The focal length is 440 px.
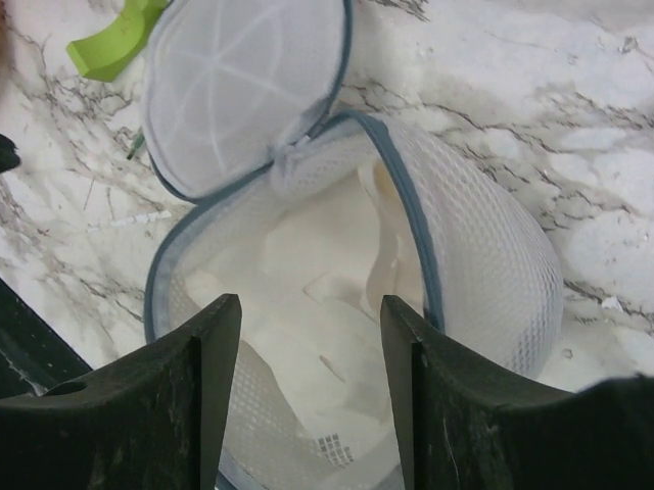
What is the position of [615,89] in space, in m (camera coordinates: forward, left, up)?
(0.223, -0.147, 0.079)

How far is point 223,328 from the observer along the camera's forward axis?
123 millimetres

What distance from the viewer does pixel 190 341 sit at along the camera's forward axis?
0.330ft

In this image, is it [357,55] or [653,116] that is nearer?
[653,116]

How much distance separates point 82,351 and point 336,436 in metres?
0.290

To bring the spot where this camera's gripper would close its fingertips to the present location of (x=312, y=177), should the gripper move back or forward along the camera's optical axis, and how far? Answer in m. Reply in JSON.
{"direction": "forward", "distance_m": 0.047}

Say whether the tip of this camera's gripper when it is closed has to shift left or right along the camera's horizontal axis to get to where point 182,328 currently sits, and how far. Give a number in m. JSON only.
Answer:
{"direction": "left", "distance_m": 0.030}

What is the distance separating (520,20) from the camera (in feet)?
0.762

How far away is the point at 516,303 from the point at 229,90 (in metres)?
0.182

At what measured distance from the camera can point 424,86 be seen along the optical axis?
0.254 metres

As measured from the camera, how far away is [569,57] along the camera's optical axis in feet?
0.746

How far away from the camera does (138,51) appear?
1.040ft

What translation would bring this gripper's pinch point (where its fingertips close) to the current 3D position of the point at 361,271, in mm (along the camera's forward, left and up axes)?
(72, -23, 6)

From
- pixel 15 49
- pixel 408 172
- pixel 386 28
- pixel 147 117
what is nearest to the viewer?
pixel 408 172

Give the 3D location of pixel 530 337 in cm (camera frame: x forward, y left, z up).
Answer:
(18.3, -8.5, -3.8)

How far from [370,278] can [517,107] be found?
125 millimetres

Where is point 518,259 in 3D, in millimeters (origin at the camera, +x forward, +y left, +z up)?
(175, -76, -6)

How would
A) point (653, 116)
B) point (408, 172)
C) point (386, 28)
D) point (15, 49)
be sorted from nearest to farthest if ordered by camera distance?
point (408, 172) < point (653, 116) < point (386, 28) < point (15, 49)

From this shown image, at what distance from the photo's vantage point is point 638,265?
232 mm

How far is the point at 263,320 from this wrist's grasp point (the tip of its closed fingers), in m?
0.087

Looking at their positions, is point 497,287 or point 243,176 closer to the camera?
point 497,287

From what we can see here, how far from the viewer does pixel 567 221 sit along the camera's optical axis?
0.241 metres

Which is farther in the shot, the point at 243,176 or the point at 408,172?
the point at 243,176

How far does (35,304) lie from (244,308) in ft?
0.936

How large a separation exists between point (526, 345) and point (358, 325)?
79 mm

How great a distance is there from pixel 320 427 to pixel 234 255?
9.3cm

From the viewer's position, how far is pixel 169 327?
0.702 feet
